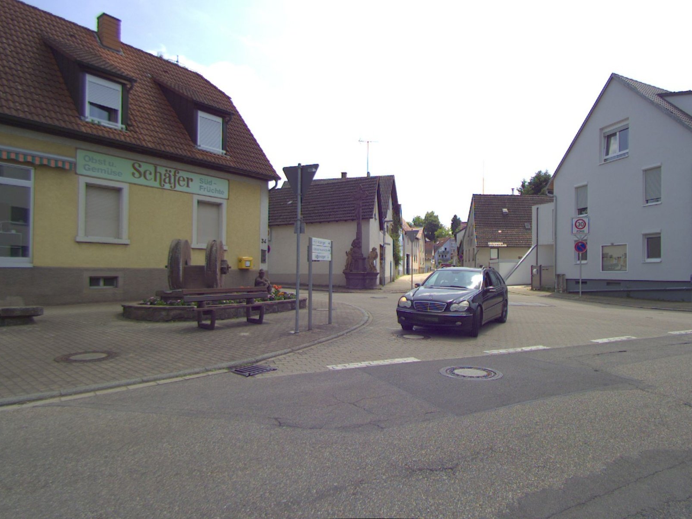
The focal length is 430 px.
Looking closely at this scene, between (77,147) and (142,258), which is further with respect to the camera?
(142,258)

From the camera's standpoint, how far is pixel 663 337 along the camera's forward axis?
8501 millimetres

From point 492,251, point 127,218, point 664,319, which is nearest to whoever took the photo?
point 664,319

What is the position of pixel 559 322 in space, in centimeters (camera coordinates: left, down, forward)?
(-536, 152, 1035)

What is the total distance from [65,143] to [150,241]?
3497 mm

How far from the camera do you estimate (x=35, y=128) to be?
40.0ft

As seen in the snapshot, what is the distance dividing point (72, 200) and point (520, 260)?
3192 cm

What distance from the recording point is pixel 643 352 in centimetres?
678

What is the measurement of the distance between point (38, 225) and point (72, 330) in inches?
224

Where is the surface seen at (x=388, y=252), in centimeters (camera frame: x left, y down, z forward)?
(-400, -64, 3972)

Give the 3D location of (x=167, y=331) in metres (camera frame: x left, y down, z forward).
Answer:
(3.25, 1.28, 8.06)

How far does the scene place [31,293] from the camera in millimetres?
12029

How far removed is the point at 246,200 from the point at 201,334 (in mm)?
10117

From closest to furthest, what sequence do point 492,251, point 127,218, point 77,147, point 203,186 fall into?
1. point 77,147
2. point 127,218
3. point 203,186
4. point 492,251

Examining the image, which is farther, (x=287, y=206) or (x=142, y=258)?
(x=287, y=206)

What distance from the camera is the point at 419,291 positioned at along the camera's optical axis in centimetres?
863

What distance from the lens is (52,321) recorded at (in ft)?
30.2

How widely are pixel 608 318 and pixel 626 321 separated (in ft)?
1.46

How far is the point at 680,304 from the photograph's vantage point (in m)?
15.2

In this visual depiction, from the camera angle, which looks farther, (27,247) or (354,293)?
(354,293)

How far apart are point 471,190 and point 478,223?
4802 millimetres

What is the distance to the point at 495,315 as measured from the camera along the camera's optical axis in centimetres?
1088

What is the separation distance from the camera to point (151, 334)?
777cm
